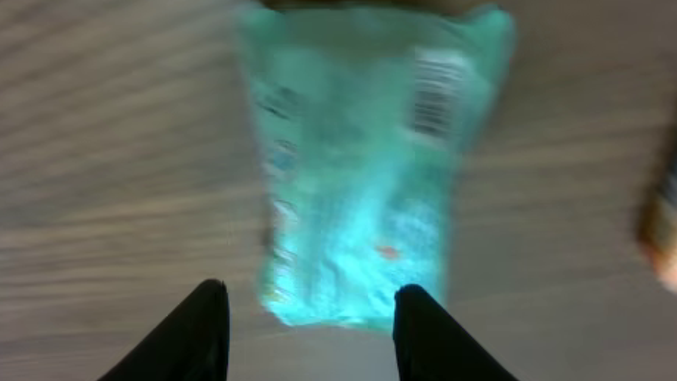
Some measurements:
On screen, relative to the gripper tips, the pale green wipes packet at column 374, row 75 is higher.
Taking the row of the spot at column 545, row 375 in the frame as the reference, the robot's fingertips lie above it.
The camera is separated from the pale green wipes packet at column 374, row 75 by 14.1cm.
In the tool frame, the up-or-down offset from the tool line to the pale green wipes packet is 2.8cm up.
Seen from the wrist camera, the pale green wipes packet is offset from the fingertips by 1.7cm to the right.
